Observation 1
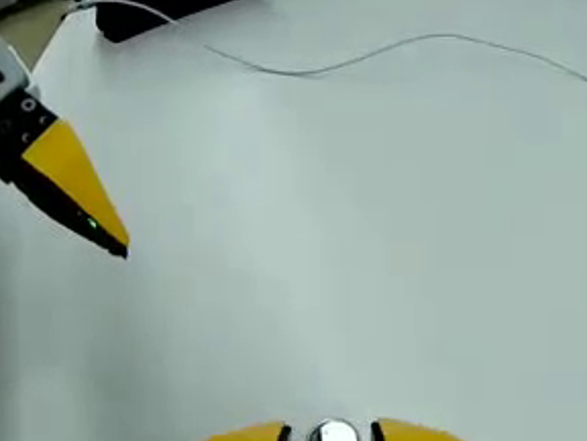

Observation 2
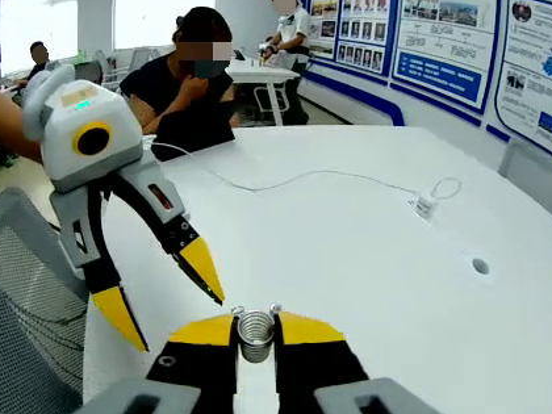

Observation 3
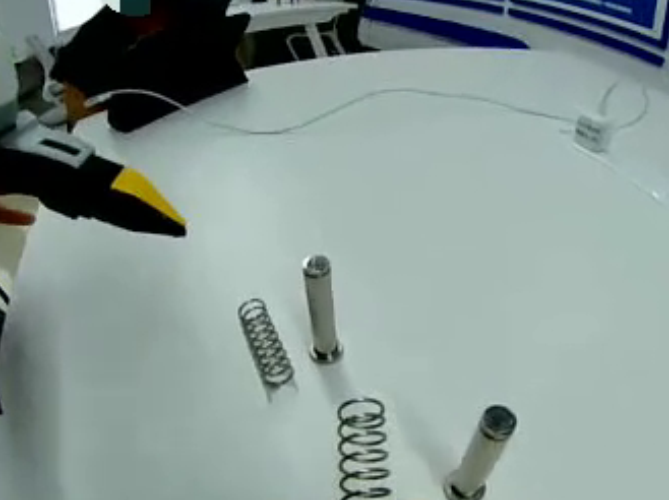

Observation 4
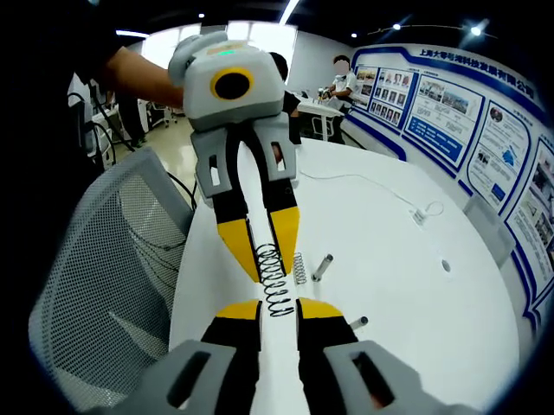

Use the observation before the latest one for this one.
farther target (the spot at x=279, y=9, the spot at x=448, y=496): spot at x=279, y=9
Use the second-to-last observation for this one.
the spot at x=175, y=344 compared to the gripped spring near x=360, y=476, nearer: gripped spring near x=360, y=476
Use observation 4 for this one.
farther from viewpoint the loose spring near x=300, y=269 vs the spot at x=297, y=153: spot at x=297, y=153
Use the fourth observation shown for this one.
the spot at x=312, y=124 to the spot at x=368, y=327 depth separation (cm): 195
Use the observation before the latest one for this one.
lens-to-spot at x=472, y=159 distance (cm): 39
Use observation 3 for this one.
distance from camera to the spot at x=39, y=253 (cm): 32
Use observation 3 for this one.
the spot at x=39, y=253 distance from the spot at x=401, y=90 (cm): 49
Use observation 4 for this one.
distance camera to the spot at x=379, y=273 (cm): 29
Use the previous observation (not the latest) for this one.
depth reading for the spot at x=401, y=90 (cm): 57
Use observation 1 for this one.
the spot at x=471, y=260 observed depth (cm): 22
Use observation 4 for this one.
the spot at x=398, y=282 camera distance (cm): 28
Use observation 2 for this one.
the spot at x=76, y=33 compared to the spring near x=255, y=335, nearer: spring near x=255, y=335
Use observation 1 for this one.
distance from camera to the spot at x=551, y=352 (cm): 17
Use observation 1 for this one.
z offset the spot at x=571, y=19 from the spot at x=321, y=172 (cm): 25
